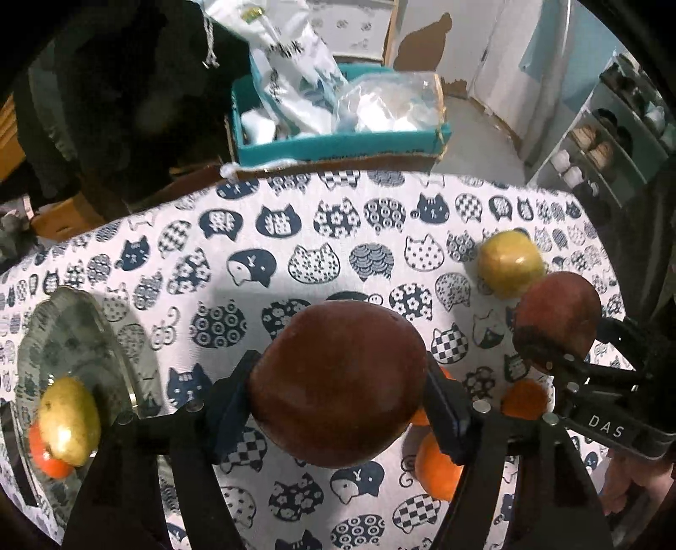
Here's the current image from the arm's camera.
How far back from the lens is pixel [303, 363]? Tell me briefly.
Around 8.0 centimetres.

Let me know the depth of pixel [233, 438]. Answer in a sentence.
It's roughly 7.2 centimetres from the lens.

At what distance from the camera does pixel [426, 497] appear? Tell me briefly.
Approximately 14.4 centimetres.

From the camera's point of view, is pixel [187, 386] or pixel [350, 87] farther away? Tell me briefly.
Pixel [350, 87], I'd say.

Tell me how far into the scene pixel [132, 325] sits, measured from the camera. Tell me briefly.
Depth: 17.2 centimetres.

Please tell me the depth of pixel [279, 356] as seen from the camera. Tell me briefly.
Around 8.5 centimetres.

